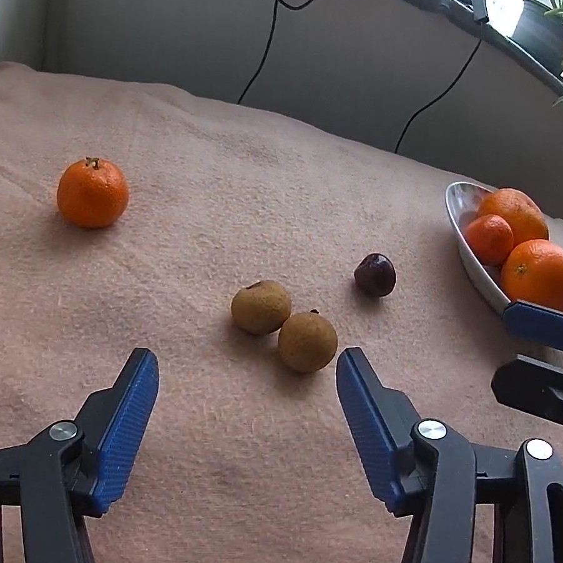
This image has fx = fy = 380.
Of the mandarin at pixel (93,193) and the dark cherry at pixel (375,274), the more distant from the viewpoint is the dark cherry.
